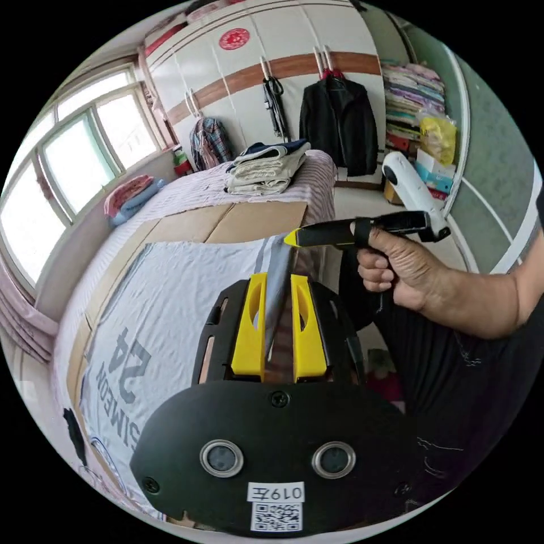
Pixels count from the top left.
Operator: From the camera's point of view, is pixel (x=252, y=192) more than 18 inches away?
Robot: Yes.
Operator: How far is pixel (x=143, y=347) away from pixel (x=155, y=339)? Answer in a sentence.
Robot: It comes to 2.4 inches.
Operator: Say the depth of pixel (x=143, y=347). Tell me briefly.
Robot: Around 13.7 inches.
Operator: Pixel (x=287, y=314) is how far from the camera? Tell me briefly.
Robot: Estimated at 13.4 inches.
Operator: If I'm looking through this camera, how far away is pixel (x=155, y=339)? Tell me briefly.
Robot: Around 13.9 inches.
